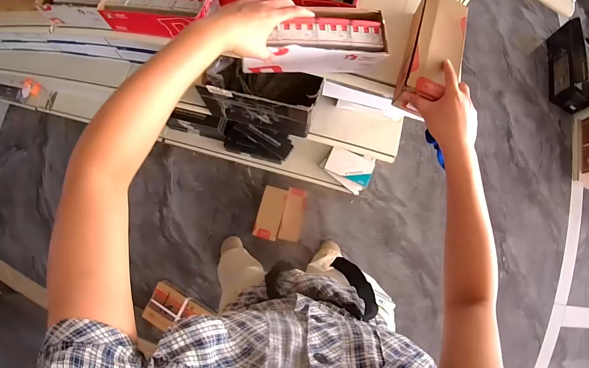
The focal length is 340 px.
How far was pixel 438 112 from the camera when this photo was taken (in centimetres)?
43.1

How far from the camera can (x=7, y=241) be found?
1.427 m

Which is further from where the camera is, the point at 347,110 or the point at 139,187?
the point at 139,187

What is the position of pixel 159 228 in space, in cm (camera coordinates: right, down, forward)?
(-61.8, 20.7, 143.4)

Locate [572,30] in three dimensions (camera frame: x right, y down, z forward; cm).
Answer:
(179.5, -97.2, 141.1)

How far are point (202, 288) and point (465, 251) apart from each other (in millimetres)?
1259

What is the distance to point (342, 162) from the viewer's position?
1.350 metres

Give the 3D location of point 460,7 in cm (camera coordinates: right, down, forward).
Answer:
(29.9, -31.6, 48.6)

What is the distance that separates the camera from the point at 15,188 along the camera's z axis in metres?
1.528

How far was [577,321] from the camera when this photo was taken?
1.520 m

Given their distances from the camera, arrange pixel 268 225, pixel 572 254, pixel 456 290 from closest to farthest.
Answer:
pixel 456 290, pixel 268 225, pixel 572 254

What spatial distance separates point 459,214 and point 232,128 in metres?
1.035

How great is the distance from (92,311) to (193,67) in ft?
0.898

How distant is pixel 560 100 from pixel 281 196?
1.903 meters

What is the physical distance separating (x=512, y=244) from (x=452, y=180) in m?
1.503

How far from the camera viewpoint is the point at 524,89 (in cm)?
165.7

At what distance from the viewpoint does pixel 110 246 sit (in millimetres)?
252

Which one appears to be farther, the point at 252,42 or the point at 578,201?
the point at 578,201

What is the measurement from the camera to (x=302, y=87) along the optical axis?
93.1cm

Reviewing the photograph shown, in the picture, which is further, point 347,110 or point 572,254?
point 572,254

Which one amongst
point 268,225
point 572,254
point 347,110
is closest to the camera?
point 347,110

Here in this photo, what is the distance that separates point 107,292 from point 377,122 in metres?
0.850

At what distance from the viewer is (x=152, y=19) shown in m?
0.499
